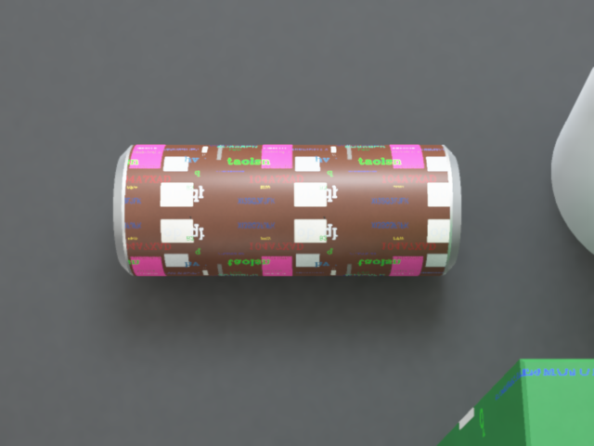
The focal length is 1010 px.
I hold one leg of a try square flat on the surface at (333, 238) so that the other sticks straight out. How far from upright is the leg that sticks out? 44 deg.
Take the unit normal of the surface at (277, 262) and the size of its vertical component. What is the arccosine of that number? 71 deg.
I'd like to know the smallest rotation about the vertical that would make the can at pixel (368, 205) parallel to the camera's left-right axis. 0 deg.
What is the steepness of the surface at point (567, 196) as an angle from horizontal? 88 deg.
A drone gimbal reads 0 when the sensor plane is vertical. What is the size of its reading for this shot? 70 deg.
